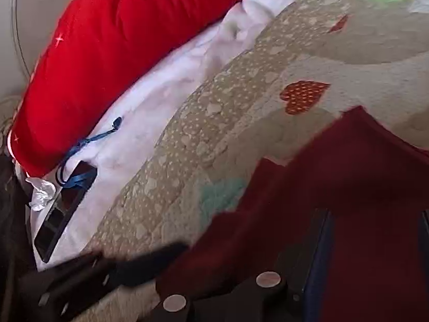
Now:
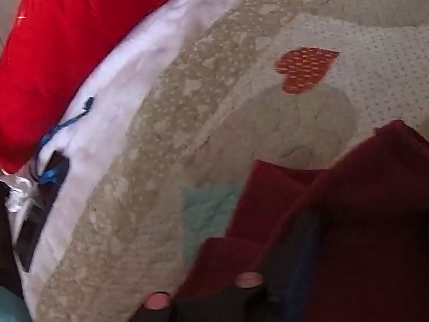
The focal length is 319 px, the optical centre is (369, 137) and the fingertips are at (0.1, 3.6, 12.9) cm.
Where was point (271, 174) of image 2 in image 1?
[272, 167]
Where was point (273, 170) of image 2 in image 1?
[275, 166]
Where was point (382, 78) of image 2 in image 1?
[361, 102]
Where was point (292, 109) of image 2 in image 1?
[292, 126]
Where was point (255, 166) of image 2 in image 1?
[262, 162]
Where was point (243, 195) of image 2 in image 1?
[249, 183]
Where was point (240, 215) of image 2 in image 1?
[247, 196]
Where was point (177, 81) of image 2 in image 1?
[201, 105]
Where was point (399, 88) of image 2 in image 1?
[373, 109]
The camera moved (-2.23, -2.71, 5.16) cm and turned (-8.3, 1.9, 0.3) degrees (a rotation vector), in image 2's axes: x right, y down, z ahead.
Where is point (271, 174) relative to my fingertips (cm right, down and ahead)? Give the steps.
Match in image 1: (272, 167)
Lens distortion: small
With the camera's turn undone = (272, 167) rotated by (8.3, -1.9, -0.3) degrees = (261, 121)
Disparity in y = 121 - 174 = -53 px
Pixels from centre = 121 - 137 = -16 px
Depth = (focal length × move down - pixels from centre × move ahead) / disparity = (319 × (-2.71) - (-16) × 5.16) / (-53) = (-864.49 - (-82.56)) / (-53) = -781.93 / (-53) = 14.8 cm
Right of the camera ≈ -4.7 cm
Down from the camera ≈ 1.7 cm
From the fingertips = (right, down, depth) - fingertips = (-4.7, 1.7, 14.8) - (0.1, 3.6, 12.9) = (-4.8, -1.9, 1.9) cm
Between the fingers? no
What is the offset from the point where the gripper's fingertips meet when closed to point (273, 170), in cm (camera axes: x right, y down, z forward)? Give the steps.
Match in image 1: (275, 166)
Lens distortion: small
With the camera's turn undone = (275, 166) rotated by (8.3, -1.9, -0.3) degrees = (264, 120)
Disparity in y = 120 - 170 = -50 px
Pixels from centre = 120 - 137 = -17 px
Depth = (focal length × move down - pixels from centre × move ahead) / disparity = (319 × (-2.71) - (-17) × 5.16) / (-50) = (-864.49 - (-87.72)) / (-50) = -776.77 / (-50) = 15.5 cm
Right of the camera ≈ -4.8 cm
Down from the camera ≈ 1.7 cm
From the fingertips = (right, down, depth) - fingertips = (-4.8, 1.7, 15.5) - (0.1, 3.6, 12.9) = (-4.9, -1.9, 2.6) cm
Between the fingers? no
